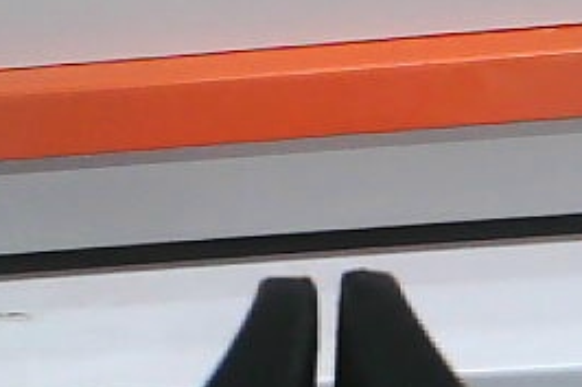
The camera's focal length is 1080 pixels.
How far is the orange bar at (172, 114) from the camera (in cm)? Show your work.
Real size ≈ 2.8 cm
Edge pixels: (169, 57), (175, 146)
Size in pixels = √((175 - 169)² + (146 - 57)²) = 89 px
Depth = focal length × real size / size in pixels = 1080 × 2.8 / 89 = 34.0 cm
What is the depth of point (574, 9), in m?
0.331
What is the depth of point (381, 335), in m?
0.102
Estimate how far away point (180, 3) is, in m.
0.333
